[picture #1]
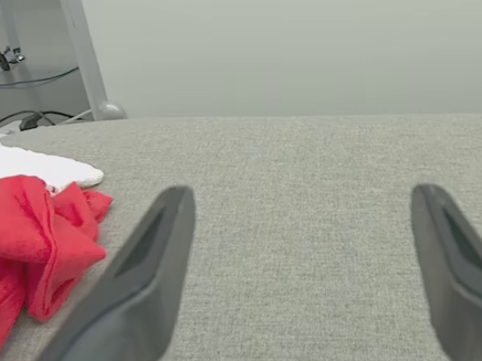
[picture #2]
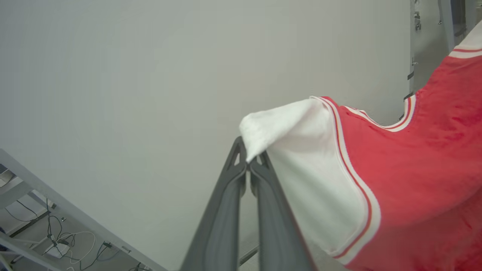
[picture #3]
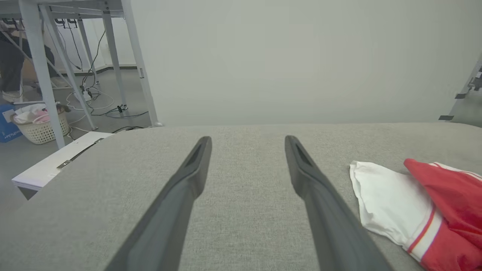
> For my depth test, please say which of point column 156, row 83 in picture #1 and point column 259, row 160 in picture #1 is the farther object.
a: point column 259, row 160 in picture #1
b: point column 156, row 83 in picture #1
b
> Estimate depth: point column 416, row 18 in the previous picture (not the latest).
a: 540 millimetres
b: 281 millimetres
a
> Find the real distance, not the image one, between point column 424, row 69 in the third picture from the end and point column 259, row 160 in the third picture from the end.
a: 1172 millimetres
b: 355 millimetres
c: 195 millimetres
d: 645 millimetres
b
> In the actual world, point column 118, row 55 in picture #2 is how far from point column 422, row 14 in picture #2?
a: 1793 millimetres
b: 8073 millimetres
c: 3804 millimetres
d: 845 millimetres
d
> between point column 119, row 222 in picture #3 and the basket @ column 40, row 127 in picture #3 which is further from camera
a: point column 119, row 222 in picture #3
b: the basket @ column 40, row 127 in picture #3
b
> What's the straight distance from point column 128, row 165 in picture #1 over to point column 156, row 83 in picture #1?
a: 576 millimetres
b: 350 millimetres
b
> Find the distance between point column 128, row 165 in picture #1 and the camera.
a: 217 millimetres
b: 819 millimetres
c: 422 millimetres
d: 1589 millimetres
c
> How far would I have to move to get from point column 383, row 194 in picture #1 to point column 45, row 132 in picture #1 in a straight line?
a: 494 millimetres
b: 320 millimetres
b
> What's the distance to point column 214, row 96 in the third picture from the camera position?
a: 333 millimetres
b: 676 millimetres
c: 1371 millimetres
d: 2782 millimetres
b
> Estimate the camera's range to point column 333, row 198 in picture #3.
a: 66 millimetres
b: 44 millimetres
a
